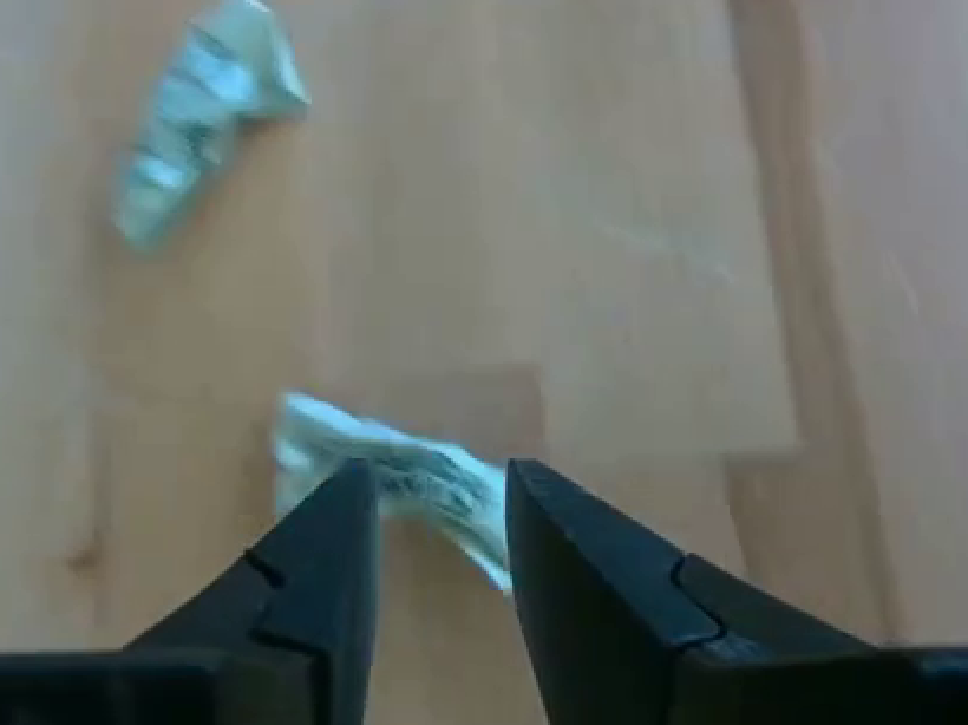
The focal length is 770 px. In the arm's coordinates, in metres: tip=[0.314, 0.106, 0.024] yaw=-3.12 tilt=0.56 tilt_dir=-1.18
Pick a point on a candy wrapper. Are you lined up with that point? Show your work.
Candy wrapper: at (230, 86)
Going straight down, the gripper lands at: (477, 496)
Offset right in the image ~ -0.048 m
Offset up in the image ~ 0.081 m
Image right, in the arm's axes = (cos(yaw), sin(yaw)) = (cos(-3.12), sin(-3.12)) = (-1.000, -0.022)
Image up, in the arm's axes = (-sin(yaw), cos(yaw)) = (0.022, -1.000)
Move = offset right * image right + offset up * image up = -0.048 * (-1.000, -0.022) + 0.081 * (0.022, -1.000) = (0.050, -0.080) m
Target = tip + move = (0.314, 0.106) + (0.050, -0.080) = (0.364, 0.026) m
Distance to move = sqrt(0.050**2 + (-0.080)**2) = 0.094 m
Lined up (within 0.02 m)? 0.094 >= 0.02, so no
